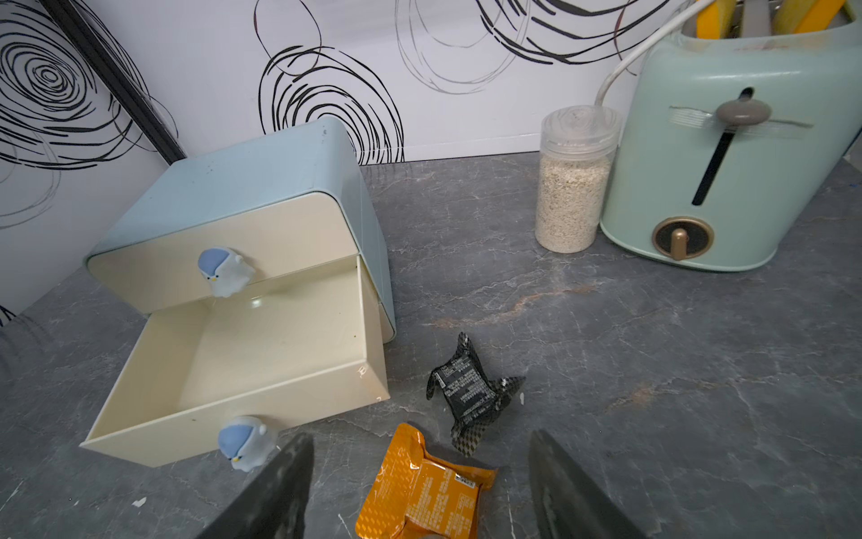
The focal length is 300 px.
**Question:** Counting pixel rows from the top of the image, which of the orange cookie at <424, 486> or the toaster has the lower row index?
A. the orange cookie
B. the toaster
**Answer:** B.

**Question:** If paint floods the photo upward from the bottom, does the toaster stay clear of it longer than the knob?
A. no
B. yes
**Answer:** B.

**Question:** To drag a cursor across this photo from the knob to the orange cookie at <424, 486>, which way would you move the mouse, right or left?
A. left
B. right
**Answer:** B.

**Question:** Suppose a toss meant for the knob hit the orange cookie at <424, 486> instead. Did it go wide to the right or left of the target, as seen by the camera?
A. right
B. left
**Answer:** A.

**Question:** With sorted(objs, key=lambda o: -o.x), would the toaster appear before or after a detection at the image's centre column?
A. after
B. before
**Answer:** B.

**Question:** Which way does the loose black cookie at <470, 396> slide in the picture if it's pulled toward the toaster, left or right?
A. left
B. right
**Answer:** B.

